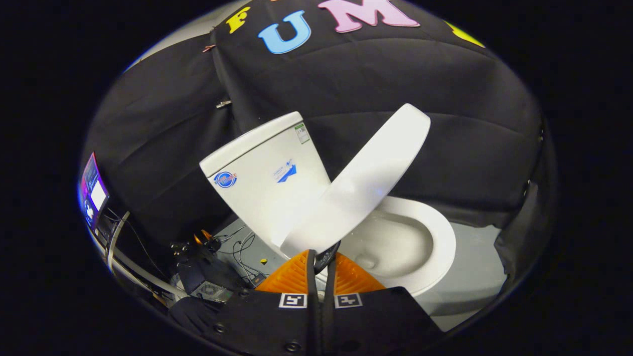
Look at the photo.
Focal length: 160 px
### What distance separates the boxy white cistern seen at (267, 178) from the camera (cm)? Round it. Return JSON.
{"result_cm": 43}

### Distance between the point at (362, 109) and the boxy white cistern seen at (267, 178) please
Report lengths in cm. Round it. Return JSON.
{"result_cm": 49}

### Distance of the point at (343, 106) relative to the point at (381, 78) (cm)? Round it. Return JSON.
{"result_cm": 23}

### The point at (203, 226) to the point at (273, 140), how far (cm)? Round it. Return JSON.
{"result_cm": 116}

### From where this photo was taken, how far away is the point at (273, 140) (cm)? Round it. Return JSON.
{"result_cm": 44}

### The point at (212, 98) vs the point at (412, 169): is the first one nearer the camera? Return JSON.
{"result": false}

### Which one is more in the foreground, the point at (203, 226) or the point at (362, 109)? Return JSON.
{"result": "point at (362, 109)"}

